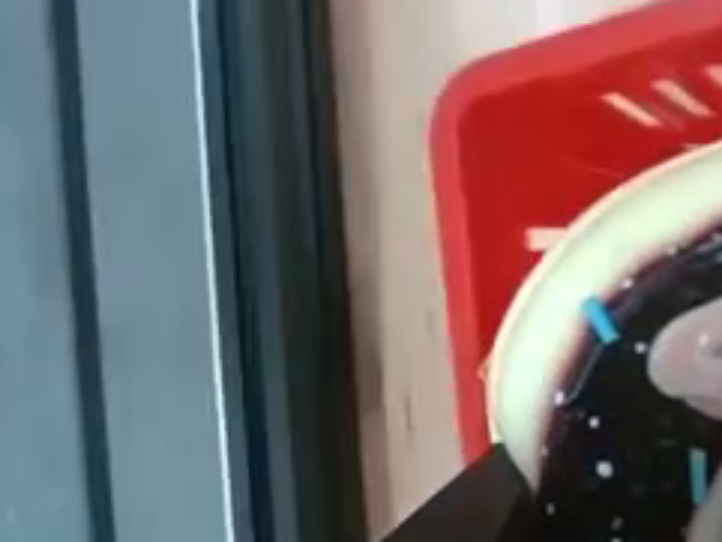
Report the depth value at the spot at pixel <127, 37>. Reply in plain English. The photo places the spot at pixel <127, 37> at a depth of 173.0 centimeters.
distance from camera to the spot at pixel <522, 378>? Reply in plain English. The spot at pixel <522, 378> is at a depth of 9.5 centimeters.
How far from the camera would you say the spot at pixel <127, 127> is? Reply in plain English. Seen from the camera, the spot at pixel <127, 127> lies at a depth of 172.7 centimeters.
